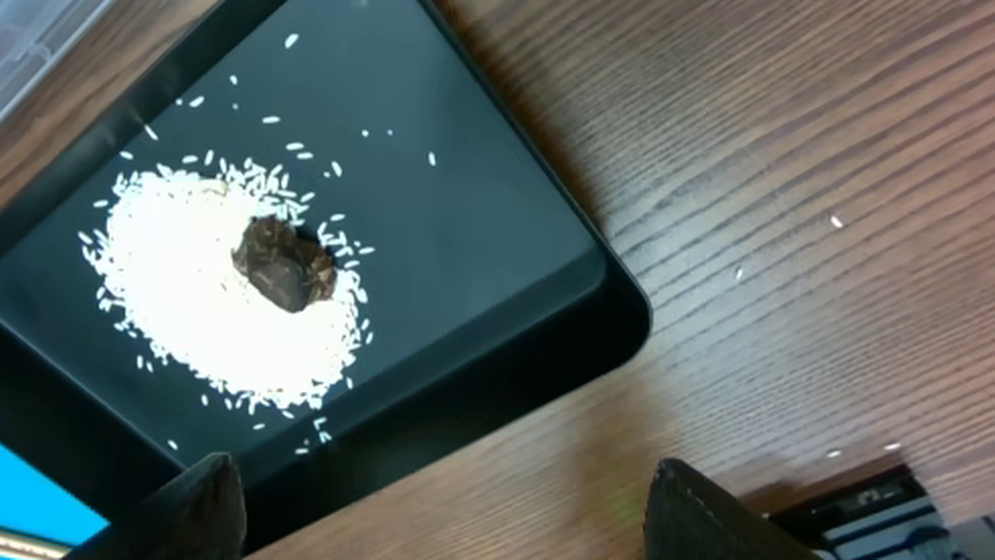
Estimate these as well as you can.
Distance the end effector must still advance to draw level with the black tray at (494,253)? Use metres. 0.178 metres
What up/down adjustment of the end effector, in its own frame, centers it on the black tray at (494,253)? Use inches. 1.7 inches down
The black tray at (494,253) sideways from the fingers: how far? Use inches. 0.8 inches to the right
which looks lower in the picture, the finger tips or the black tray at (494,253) the finger tips
